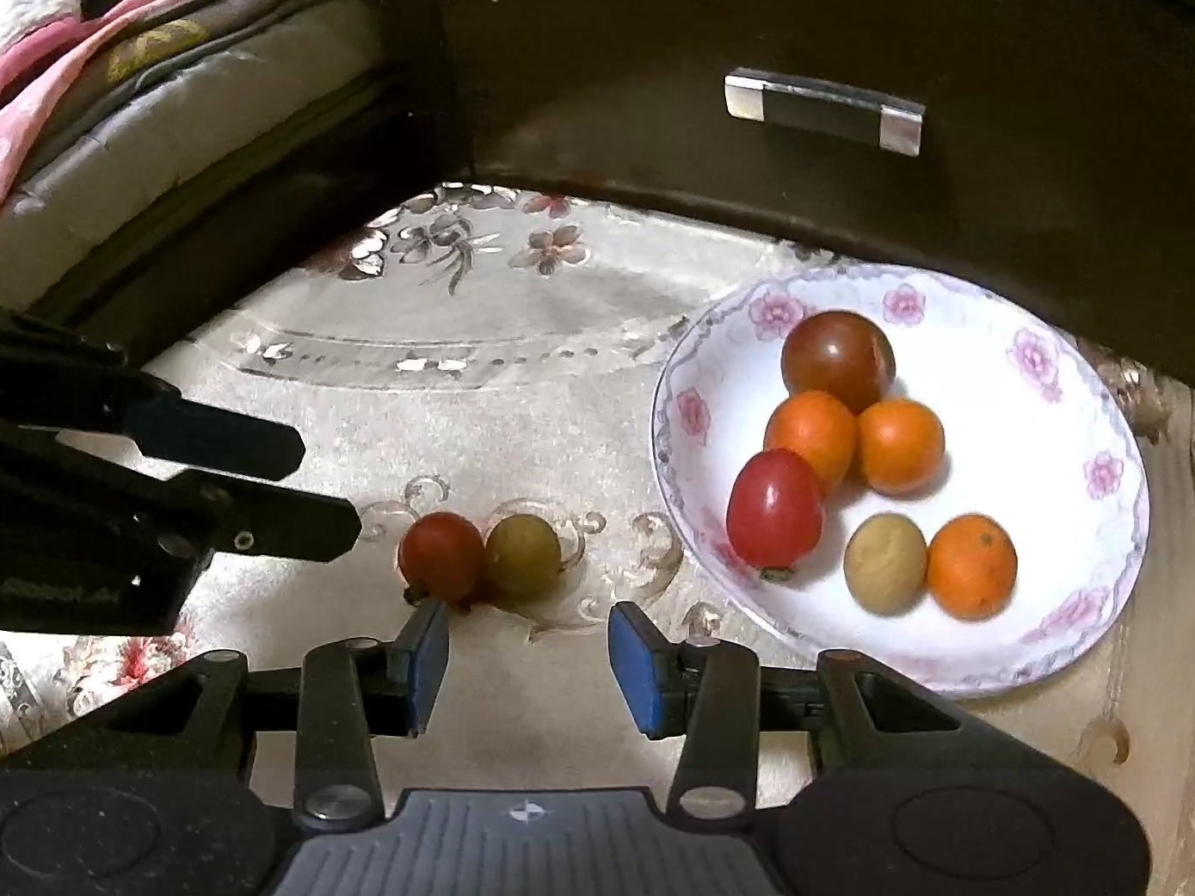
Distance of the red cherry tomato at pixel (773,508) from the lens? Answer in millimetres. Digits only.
166

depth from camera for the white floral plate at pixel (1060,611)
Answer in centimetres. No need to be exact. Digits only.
14

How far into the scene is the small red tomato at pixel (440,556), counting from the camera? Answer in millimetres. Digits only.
197

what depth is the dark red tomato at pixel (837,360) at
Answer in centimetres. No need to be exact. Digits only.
19

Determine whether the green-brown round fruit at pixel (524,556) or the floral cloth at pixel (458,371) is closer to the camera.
green-brown round fruit

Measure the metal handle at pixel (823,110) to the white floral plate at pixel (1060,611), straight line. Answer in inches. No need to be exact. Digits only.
8

